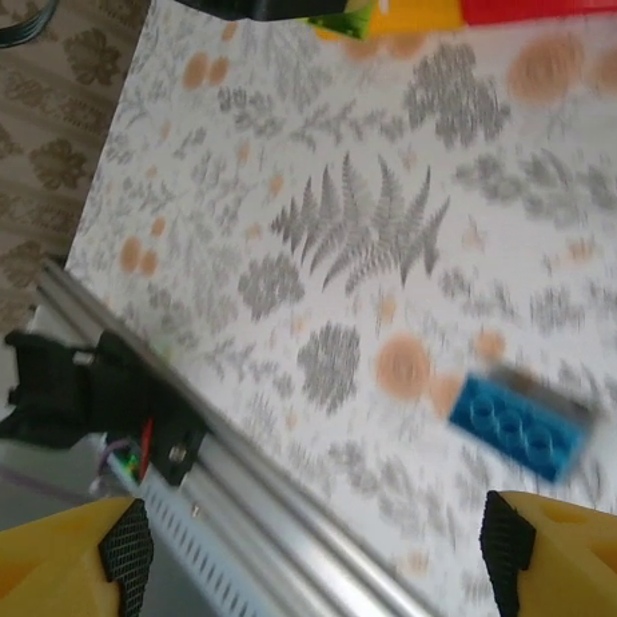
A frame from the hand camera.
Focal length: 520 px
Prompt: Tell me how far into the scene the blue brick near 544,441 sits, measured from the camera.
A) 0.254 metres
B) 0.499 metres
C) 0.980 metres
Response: A) 0.254 metres

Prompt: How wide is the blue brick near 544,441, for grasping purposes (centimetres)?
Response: 3.0 centimetres

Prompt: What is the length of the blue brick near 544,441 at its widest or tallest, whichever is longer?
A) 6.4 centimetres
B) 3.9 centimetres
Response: A) 6.4 centimetres

